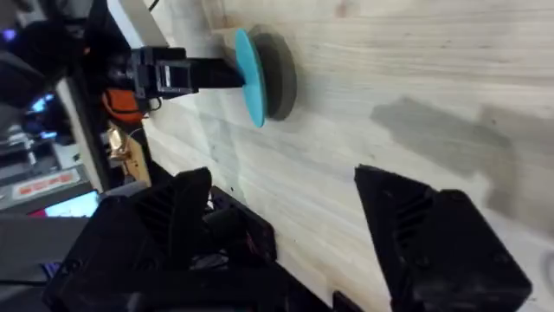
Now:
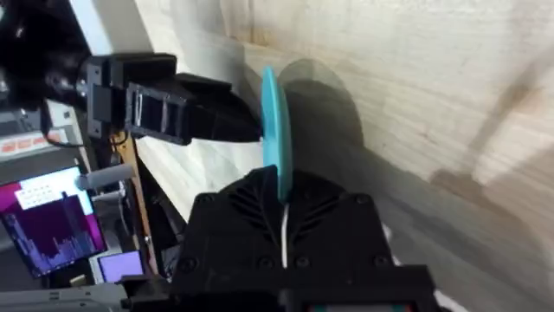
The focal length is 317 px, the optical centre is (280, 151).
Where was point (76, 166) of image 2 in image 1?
[94, 190]
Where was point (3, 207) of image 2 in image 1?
hidden
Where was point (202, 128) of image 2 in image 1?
[204, 81]
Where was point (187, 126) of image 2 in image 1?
[194, 80]
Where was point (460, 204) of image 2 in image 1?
[335, 75]
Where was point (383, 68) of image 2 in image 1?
[292, 16]
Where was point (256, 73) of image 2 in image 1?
[232, 48]
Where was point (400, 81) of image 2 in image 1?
[300, 21]
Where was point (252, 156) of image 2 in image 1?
[237, 107]
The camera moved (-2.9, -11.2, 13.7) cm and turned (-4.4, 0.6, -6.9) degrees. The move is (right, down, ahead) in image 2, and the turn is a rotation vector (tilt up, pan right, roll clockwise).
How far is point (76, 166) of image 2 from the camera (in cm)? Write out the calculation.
Same point in image 1: (94, 190)
Lens distortion: small
With the camera's turn undone = (94, 190) rotated by (4.4, -0.6, 6.9) degrees = (88, 143)
Disparity in y = 143 − 166 = -23 px
Pixels from centre = 143 − 151 = -8 px
Depth = (focal length × move down − pixels from centre × move ahead) ÷ disparity = (317 × (-11.2) − (-8) × 13.7) ÷ (-23) = (-3550.4 − (-109.6)) ÷ (-23) = -3440.8 ÷ (-23) = 149.6 cm
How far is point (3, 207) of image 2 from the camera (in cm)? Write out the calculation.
Same point in image 1: hidden, so can't triangulate
Depth ≈ 139.8 cm
